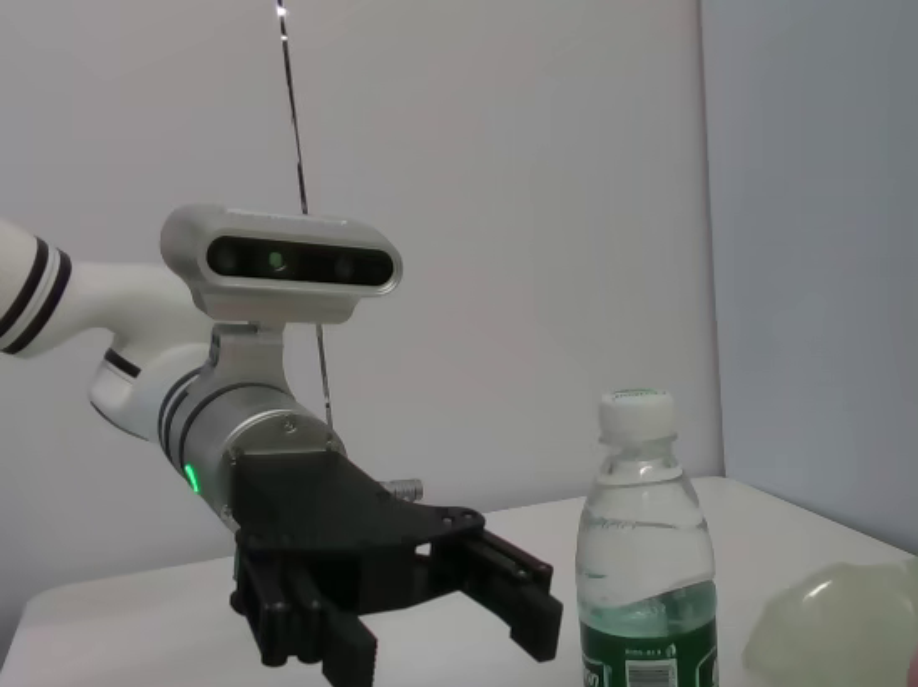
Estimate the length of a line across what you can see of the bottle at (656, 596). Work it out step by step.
Actual size ≈ 5.8 cm
Edge pixels: (578, 599), (715, 594)
Size in pixels = √((715 - 578)² + (599 - 594)²) = 137 px
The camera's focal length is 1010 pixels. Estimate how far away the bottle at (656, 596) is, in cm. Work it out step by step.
Depth = focal length · actual size / size in pixels = 1010 · 5.8 / 137 = 42.8 cm
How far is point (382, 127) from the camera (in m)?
0.841
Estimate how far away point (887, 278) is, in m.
0.721
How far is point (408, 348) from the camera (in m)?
0.873
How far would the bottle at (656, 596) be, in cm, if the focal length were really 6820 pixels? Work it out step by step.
Depth = focal length · actual size / size in pixels = 6820 · 5.8 / 137 = 288.7 cm
